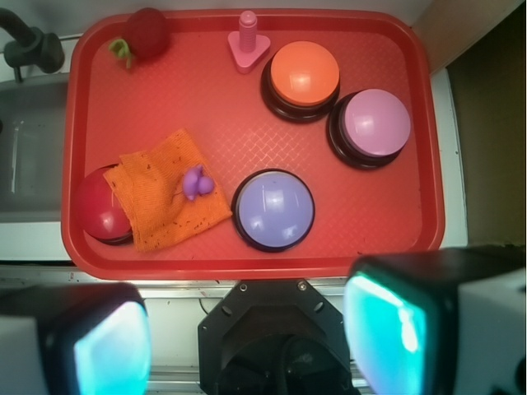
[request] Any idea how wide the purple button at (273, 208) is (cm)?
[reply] The purple button at (273, 208): about 8.0cm.
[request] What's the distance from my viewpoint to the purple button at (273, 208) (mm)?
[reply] Depth: 255mm.
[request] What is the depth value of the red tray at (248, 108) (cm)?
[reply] The red tray at (248, 108) sits about 29.8cm away.
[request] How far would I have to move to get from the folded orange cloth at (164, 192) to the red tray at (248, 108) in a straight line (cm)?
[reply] Looks like 13.2cm.
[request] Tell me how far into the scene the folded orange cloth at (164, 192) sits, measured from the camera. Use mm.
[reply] Roughly 247mm.
